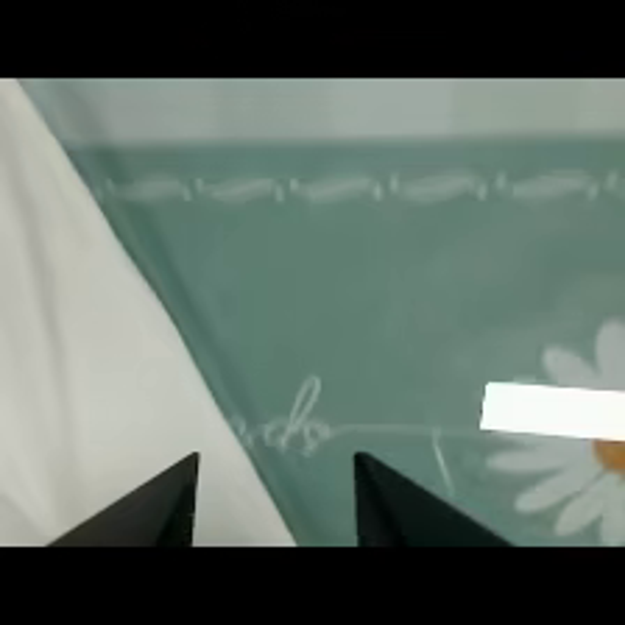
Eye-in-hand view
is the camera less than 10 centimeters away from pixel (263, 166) No
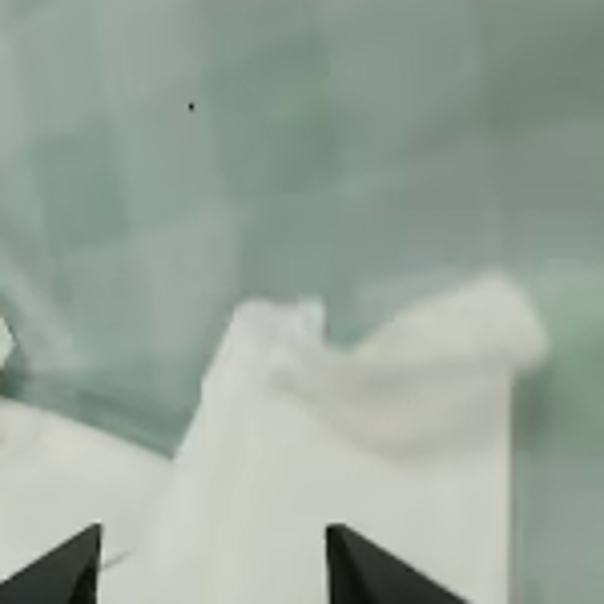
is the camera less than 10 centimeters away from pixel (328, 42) No
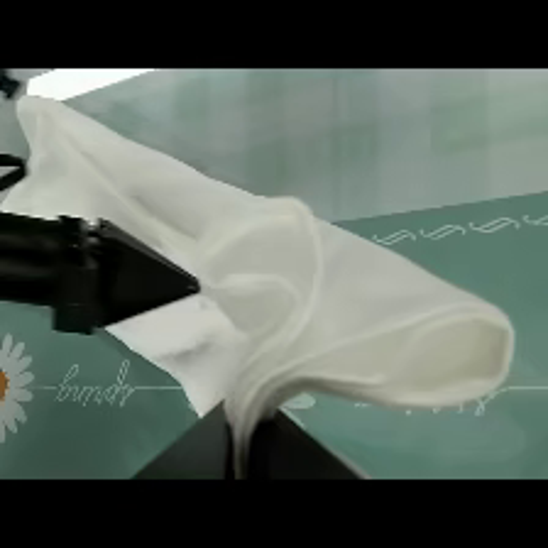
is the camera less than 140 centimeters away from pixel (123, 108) Yes
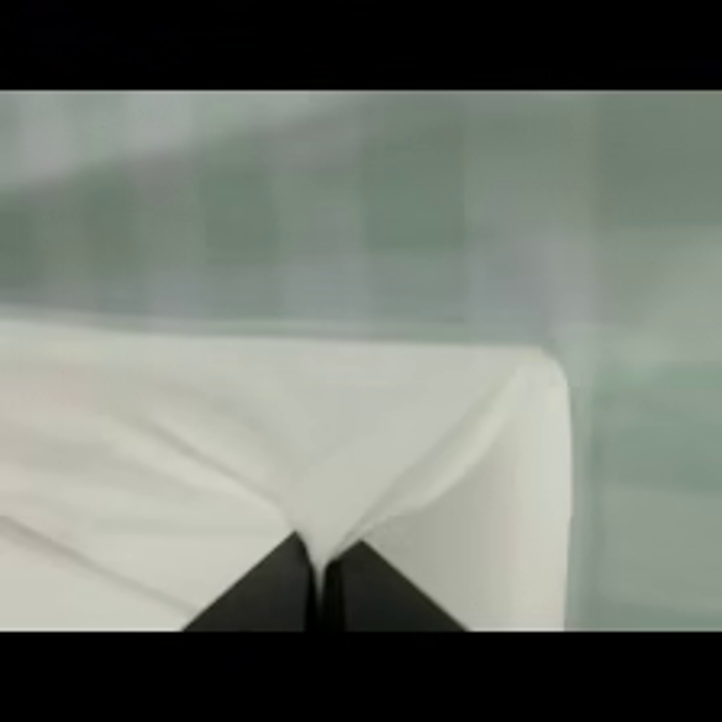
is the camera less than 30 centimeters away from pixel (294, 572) Yes
